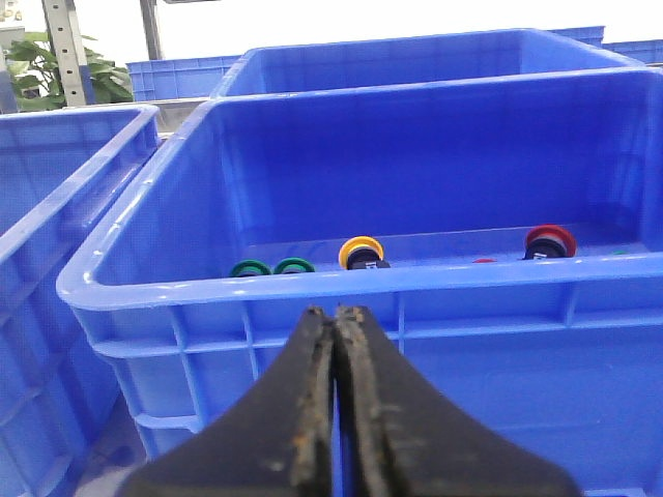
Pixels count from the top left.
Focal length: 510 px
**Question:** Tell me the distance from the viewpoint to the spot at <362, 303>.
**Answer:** 20.8 cm

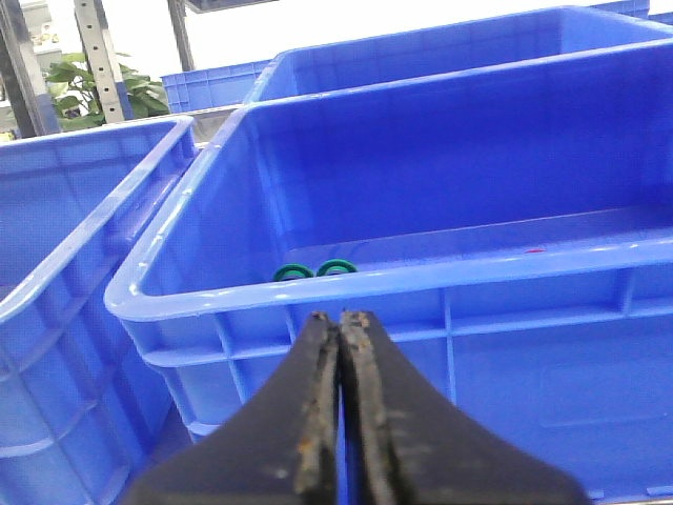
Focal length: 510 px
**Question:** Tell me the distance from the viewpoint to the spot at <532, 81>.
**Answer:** 46.5 cm

